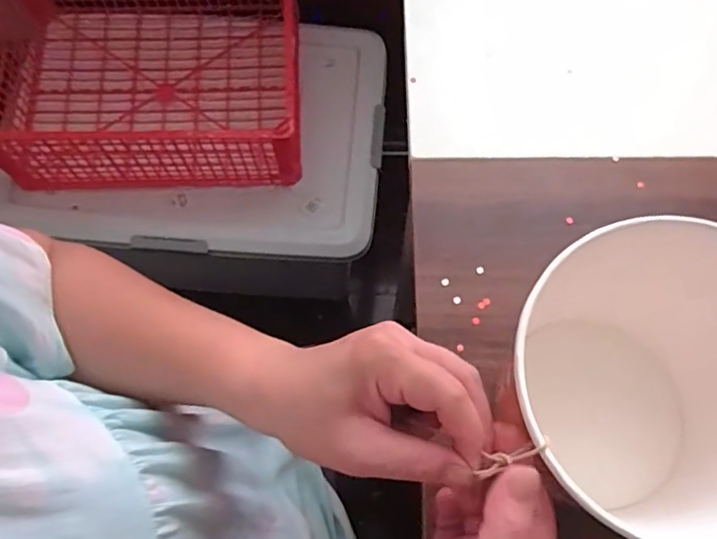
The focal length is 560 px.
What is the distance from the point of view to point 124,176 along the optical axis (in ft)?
2.960

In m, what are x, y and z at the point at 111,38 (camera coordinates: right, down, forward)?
(-0.407, -0.378, 0.984)

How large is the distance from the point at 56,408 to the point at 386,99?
801 millimetres

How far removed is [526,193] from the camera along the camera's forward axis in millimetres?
446

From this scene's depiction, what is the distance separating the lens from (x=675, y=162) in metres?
0.454

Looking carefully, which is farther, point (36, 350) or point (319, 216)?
point (319, 216)

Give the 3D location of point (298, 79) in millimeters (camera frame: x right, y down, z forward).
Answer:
(-99, -317, 985)

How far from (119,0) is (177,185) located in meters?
0.329

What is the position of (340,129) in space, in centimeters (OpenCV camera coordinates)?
(-2.8, -22.9, 95.7)

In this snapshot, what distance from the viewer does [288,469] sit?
1.655 feet

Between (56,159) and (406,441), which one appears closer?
(406,441)

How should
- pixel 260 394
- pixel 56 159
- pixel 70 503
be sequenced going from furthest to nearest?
pixel 56 159 → pixel 260 394 → pixel 70 503

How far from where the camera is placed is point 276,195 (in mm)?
922

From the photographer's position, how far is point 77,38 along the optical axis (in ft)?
3.246

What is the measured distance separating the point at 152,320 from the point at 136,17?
82.7 centimetres

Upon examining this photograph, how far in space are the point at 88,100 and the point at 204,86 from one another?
0.185 metres

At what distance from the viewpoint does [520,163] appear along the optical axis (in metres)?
0.457

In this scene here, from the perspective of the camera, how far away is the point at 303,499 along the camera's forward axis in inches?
19.85

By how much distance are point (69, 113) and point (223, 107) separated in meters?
0.243

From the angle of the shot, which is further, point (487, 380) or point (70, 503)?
point (487, 380)

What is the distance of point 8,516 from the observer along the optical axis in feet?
0.706

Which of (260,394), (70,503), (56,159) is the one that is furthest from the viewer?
(56,159)

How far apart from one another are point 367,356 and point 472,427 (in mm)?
58
